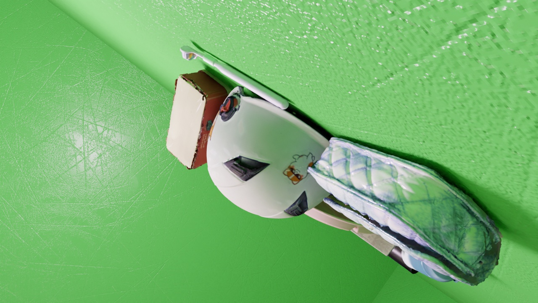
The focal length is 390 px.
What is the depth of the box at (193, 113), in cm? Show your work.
Opposite edges: (206, 72), (178, 160)
Physical size across the line of sight ≈ 16.6 cm
Apparent size = √((206 − 178)² + (160 − 72)²) = 92 px
Depth = focal length × physical size ÷ apparent size = 390 × 16.6 ÷ 92 = 70.4 cm
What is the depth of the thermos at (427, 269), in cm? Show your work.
Opposite edges: (401, 251), (453, 280)
Physical size across the line of sight ≈ 11.7 cm
Apparent size = √((453 − 401)² + (280 − 251)²) = 60 px
Depth = focal length × physical size ÷ apparent size = 390 × 11.7 ÷ 60 = 76.0 cm
